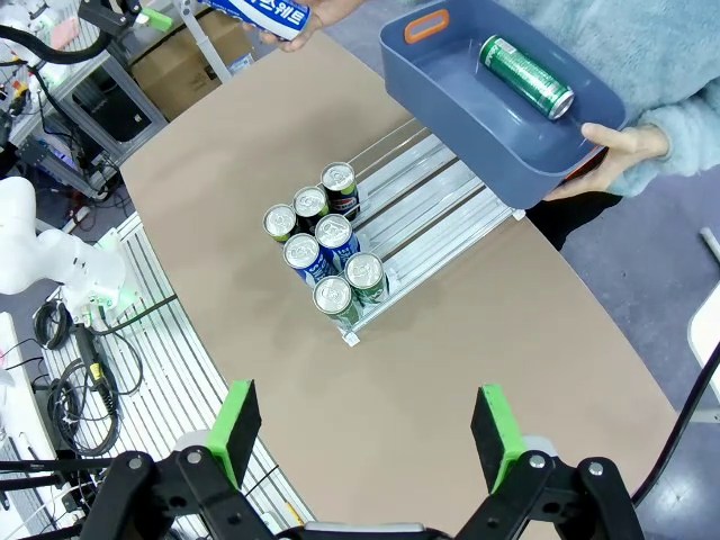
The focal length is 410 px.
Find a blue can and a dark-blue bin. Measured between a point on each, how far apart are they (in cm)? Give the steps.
Blue can: at (335, 236), depth ≈ 56.0 cm
Dark-blue bin: at (486, 140), depth ≈ 39.1 cm
Gap across the image ≈ 18.6 cm
Depth gap = 56.0 - 39.1 = 16.9 cm
Distance = √(gap across the image² + depth gap²) = √(18.6² + 16.9²) = 25.1 cm
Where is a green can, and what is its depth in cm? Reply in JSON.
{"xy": [551, 96], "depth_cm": 42.8}
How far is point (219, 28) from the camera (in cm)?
165.8
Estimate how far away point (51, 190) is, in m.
1.906
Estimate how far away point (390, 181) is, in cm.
72.2
